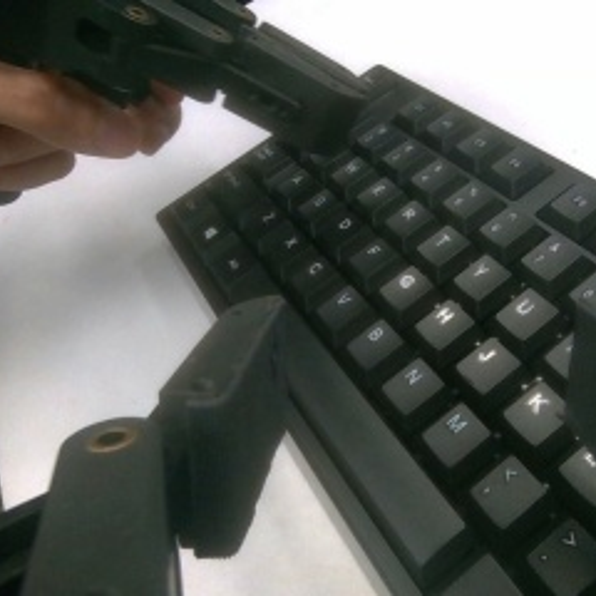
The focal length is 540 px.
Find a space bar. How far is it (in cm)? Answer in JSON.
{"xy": [418, 520], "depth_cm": 13.0}
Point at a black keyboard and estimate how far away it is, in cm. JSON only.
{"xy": [435, 239], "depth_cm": 17.8}
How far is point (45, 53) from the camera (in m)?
0.15
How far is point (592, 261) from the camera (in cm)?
16.0
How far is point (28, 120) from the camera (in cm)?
16.7
